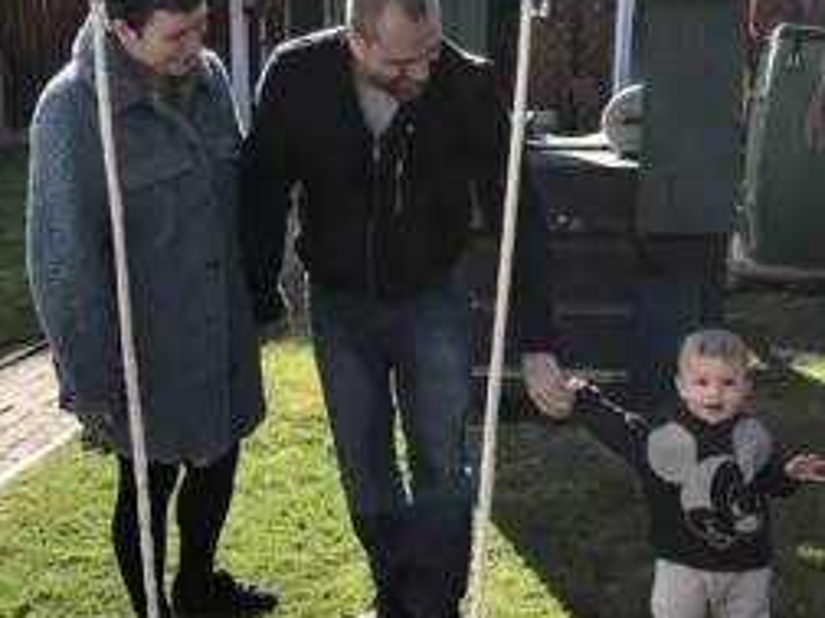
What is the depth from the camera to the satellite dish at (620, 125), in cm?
500.8
